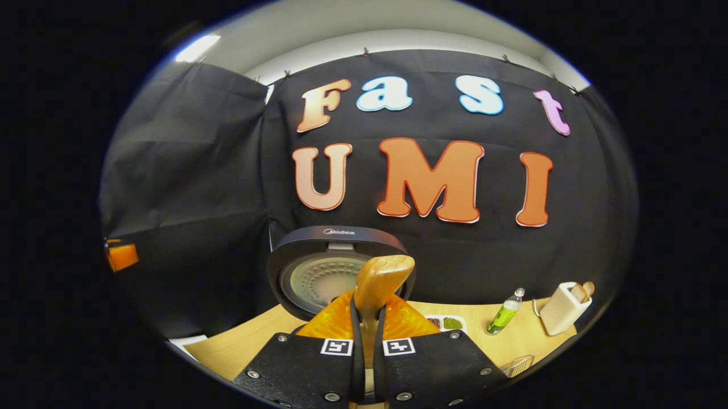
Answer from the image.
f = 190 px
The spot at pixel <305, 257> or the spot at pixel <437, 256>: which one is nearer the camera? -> Closer: the spot at pixel <305, 257>
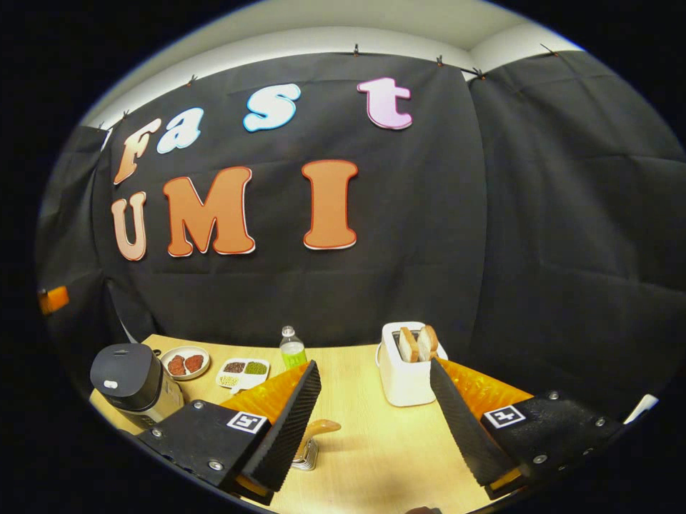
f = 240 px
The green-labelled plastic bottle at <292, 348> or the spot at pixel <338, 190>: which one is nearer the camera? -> Closer: the green-labelled plastic bottle at <292, 348>
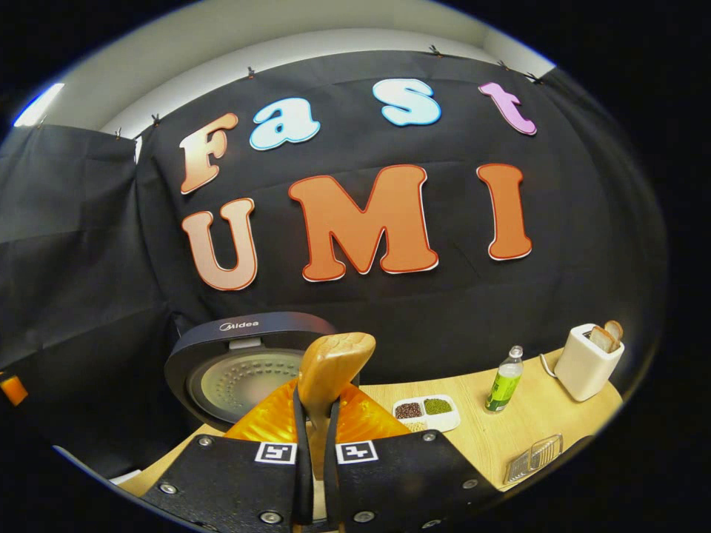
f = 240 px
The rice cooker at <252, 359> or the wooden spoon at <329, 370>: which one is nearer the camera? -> Closer: the wooden spoon
